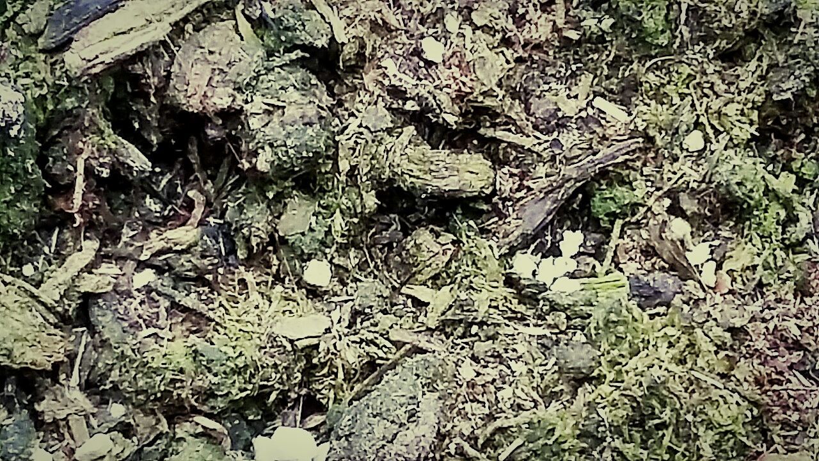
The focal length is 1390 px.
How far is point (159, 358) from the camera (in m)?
0.396
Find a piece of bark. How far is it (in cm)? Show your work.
Location: (558, 193)
Endpoints: (500, 241), (639, 137)
Size in the image = √((639 − 500)² + (241 − 137)²) = 174 px
Physical size ≈ 5.2 cm
Distance = focal length × physical size / size in the image = 1390 × 5.2 / 174 = 41.5 cm
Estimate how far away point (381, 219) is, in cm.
41.7
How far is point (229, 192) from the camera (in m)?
0.410
